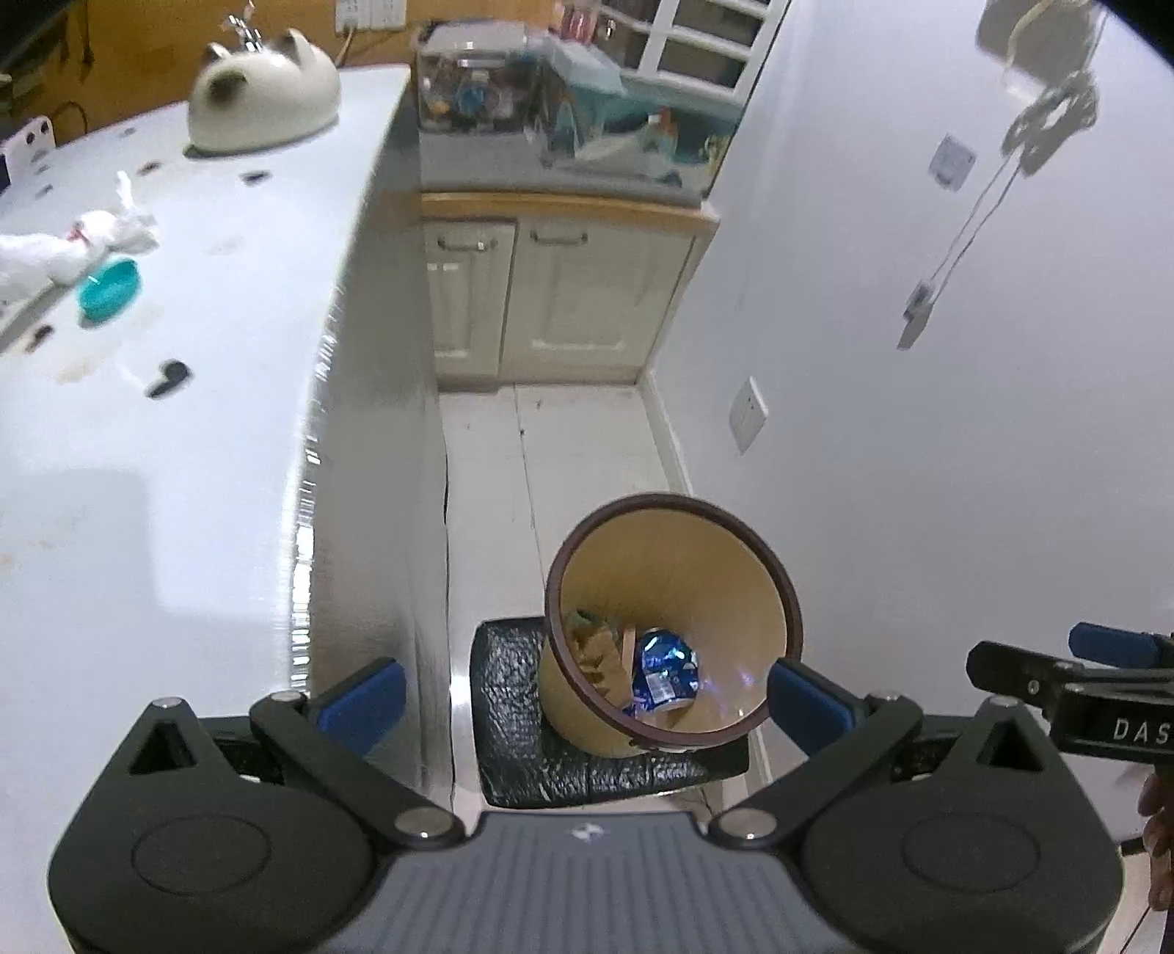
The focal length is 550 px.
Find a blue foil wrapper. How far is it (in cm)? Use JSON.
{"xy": [666, 664], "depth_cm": 68.0}
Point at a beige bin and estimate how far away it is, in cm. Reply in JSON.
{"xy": [670, 561], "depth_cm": 62.7}
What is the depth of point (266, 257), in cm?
28.1
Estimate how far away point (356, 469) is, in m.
0.300
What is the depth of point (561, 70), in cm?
68.8
